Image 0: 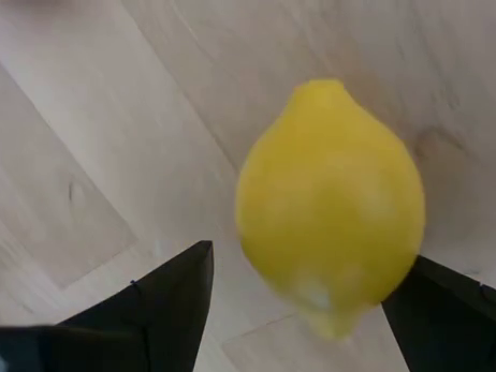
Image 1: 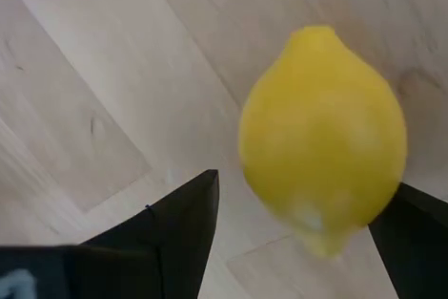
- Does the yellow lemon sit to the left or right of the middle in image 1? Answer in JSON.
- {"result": "right"}
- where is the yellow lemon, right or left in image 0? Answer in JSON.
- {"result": "right"}
